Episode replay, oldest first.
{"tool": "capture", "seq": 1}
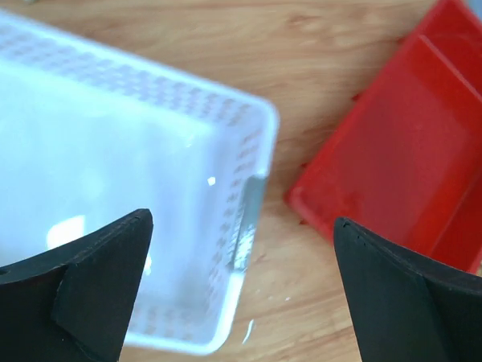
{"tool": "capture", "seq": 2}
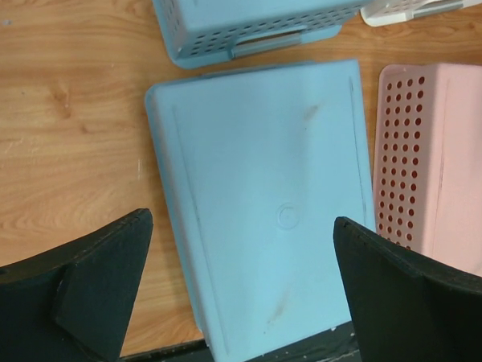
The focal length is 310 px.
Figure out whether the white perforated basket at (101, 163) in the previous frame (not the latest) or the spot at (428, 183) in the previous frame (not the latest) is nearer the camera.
the white perforated basket at (101, 163) in the previous frame (not the latest)
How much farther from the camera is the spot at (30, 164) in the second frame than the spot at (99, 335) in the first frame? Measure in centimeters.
20.6 centimetres
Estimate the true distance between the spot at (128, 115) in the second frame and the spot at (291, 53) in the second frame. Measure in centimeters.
19.5 centimetres
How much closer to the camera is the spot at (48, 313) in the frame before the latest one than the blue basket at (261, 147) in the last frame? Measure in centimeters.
20.4 centimetres
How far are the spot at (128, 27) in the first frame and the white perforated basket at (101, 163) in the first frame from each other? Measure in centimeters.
19.8 centimetres
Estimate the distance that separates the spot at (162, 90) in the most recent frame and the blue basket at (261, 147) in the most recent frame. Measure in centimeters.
9.6 centimetres
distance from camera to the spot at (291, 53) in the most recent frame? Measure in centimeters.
36.0 centimetres
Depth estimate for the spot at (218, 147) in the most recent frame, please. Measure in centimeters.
26.7 centimetres
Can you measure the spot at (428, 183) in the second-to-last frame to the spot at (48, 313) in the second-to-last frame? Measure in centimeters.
58.3 centimetres
